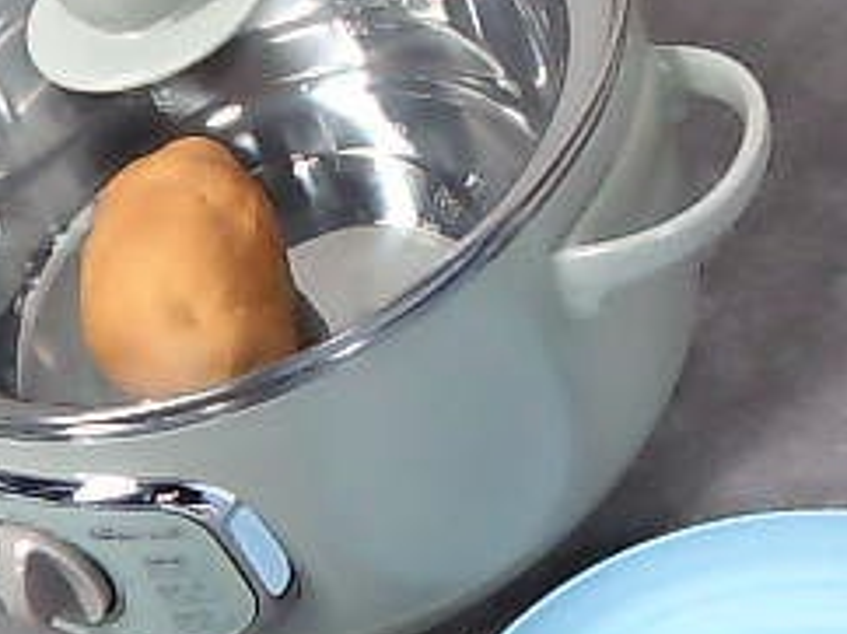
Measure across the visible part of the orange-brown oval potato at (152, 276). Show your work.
Real size ≈ 6.0 cm
Edge pixels: (83, 300), (279, 235)
Size in the image = √((279 − 83)² + (300 − 235)²) = 206 px
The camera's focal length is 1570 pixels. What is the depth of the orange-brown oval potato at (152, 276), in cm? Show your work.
Distance = focal length × real size ÷ size in the image = 1570 × 6.0 ÷ 206 = 45.7 cm
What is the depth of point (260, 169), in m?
0.54
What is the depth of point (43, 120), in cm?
50.5
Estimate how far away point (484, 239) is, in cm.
36.4
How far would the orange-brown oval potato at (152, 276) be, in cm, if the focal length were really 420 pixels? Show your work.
Distance = focal length × real size ÷ size in the image = 420 × 6.0 ÷ 206 = 12.2 cm
